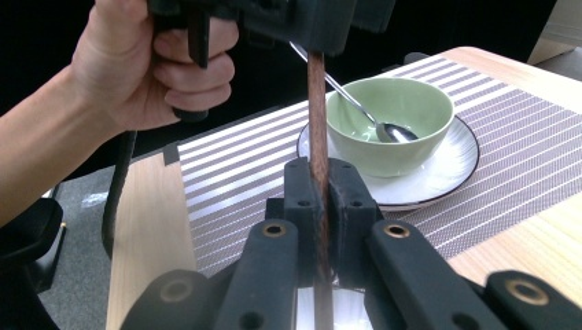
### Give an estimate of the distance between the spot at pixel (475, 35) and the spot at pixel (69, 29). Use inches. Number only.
61.3

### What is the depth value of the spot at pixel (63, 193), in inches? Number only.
57.1

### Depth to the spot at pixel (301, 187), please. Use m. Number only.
0.089

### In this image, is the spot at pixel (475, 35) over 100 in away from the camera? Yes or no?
No.

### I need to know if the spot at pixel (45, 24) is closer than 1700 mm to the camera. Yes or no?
Yes.

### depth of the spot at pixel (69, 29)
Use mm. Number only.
939

